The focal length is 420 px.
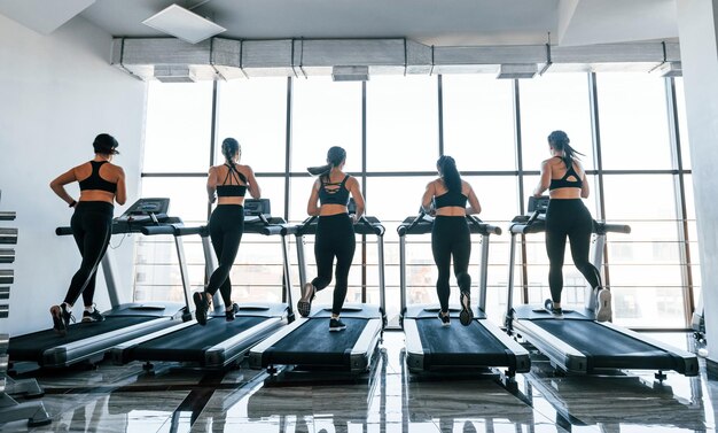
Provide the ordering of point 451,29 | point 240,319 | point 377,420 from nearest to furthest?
point 377,420 → point 240,319 → point 451,29

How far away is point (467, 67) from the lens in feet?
16.0

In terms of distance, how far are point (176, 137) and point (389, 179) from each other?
2.80 m

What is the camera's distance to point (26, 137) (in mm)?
3787

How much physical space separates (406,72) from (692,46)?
2.78 meters

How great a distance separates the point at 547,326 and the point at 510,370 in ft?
3.37

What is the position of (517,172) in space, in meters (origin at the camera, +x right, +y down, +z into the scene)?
(1.92, -0.53, 5.13)

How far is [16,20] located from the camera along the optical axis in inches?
145

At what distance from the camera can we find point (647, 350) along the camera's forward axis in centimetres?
251

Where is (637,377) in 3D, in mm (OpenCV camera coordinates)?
(1695, 979, 2586)

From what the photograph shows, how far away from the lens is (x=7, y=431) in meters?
1.73

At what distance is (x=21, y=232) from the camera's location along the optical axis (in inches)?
147

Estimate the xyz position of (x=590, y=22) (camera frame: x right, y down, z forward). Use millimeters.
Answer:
(2070, -1736, 3801)

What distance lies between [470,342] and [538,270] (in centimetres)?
272

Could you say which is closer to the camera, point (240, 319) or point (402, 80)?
point (240, 319)

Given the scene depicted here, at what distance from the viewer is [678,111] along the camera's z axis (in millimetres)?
5121

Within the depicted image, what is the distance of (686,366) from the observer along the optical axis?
2.34m

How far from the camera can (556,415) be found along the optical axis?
1930 mm

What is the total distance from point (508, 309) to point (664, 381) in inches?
55.9

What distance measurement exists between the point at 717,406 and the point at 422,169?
3626 mm

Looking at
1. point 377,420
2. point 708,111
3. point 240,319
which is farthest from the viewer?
point 240,319

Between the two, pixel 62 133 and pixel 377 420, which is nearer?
pixel 377 420

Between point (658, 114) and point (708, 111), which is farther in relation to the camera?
point (658, 114)
